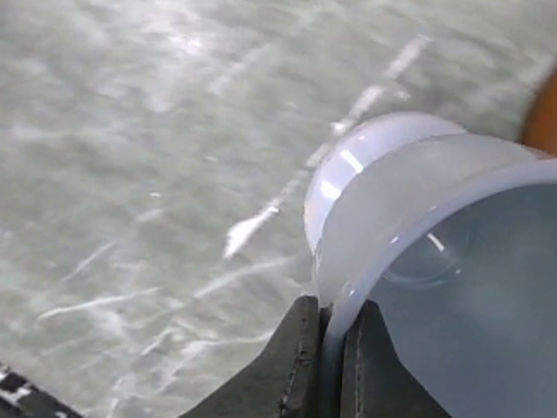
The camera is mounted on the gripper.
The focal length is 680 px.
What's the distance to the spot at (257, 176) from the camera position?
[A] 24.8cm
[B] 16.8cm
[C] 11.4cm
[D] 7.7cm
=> A
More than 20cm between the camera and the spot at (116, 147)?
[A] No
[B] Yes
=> B
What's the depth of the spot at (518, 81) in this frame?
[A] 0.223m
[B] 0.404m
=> A
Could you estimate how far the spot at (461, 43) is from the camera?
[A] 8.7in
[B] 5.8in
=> A
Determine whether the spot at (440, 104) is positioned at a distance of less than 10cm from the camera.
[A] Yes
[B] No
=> B
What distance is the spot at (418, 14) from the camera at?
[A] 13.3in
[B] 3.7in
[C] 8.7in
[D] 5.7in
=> C
